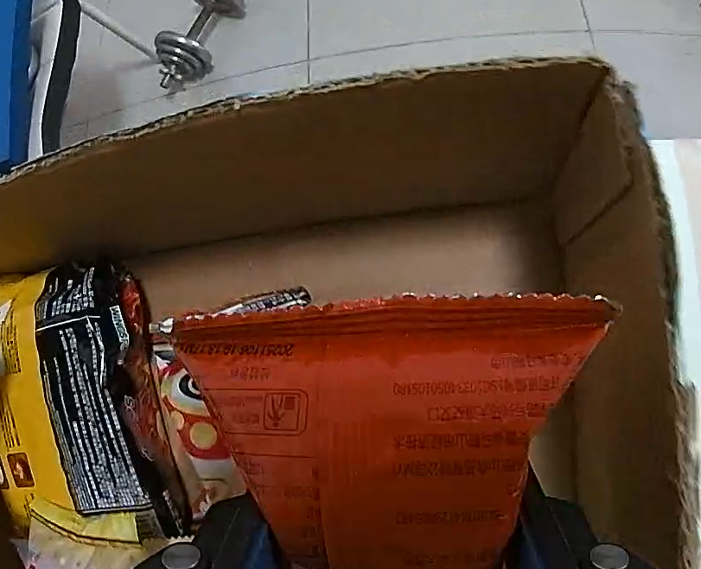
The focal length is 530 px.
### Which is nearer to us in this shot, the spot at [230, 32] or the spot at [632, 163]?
Going with the spot at [632, 163].

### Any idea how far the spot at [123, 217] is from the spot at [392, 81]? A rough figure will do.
approx 0.11 meters

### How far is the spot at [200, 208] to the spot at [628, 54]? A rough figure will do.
Best guess: 1.02 meters.

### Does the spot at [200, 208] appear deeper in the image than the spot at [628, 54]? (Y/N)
N

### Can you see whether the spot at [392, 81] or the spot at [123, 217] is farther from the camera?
Looks like the spot at [123, 217].

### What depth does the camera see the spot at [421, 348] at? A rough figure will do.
Around 0.08 meters.

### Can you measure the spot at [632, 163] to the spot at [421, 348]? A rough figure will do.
Close to 0.07 meters.

